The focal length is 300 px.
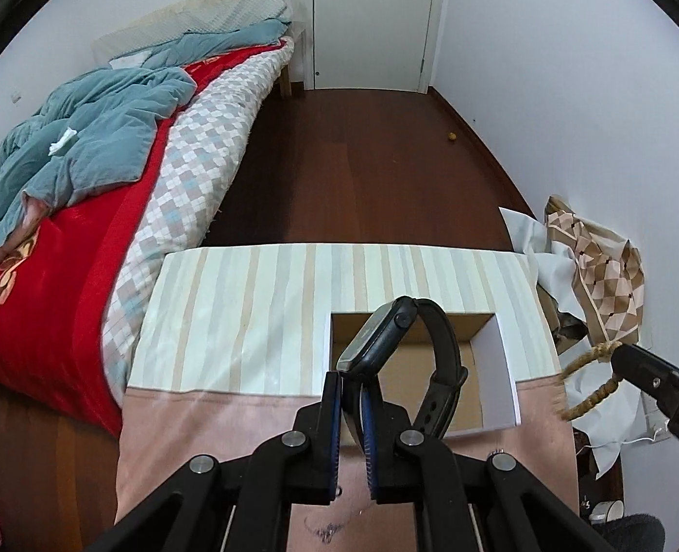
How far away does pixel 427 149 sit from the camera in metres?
1.407

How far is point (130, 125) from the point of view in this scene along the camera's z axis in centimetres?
46.4

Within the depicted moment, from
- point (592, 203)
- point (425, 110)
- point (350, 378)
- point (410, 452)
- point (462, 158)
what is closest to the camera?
point (410, 452)

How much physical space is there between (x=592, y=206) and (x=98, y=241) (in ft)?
4.085

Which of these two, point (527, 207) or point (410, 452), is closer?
point (410, 452)

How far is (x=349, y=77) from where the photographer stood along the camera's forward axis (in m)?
1.851

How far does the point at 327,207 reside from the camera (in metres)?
1.116

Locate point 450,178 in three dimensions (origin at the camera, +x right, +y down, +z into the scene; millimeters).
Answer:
(511, -463, 1267)

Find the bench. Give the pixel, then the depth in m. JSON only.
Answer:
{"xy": [230, 313], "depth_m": 0.351}

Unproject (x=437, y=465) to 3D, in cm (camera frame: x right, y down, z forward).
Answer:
(2.3, 4.5, 5.8)

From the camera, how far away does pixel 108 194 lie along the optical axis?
434mm

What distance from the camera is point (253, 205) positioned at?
3.685ft

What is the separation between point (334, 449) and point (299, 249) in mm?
356

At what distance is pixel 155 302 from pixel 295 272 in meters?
0.204

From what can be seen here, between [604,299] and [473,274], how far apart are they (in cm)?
55.5

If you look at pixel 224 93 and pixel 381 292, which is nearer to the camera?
pixel 381 292

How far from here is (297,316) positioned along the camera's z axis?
34.9 centimetres

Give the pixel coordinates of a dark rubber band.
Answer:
(396, 356)

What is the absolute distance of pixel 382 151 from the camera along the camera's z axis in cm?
137.0
